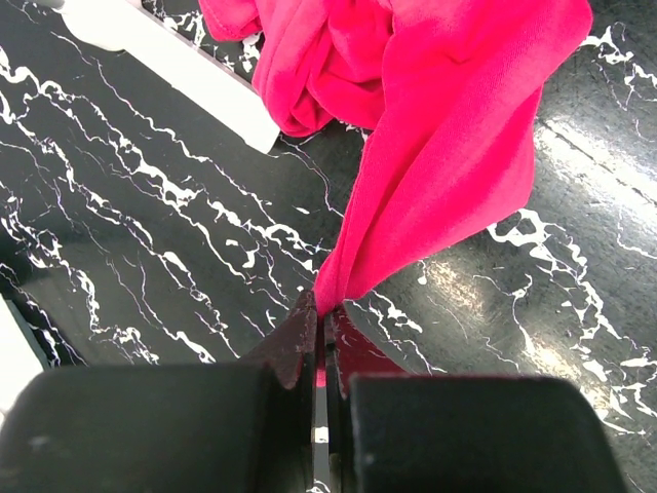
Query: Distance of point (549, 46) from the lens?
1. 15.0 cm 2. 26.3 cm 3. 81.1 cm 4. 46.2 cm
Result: 1
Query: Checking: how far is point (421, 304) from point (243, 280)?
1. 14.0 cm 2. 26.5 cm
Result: 1
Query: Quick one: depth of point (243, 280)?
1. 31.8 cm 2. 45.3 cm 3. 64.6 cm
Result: 1
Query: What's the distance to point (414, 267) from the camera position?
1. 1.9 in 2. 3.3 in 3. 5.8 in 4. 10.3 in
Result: 4
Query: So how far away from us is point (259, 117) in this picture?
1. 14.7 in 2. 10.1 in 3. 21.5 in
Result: 2
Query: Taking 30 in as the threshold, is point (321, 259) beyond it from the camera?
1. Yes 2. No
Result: 2
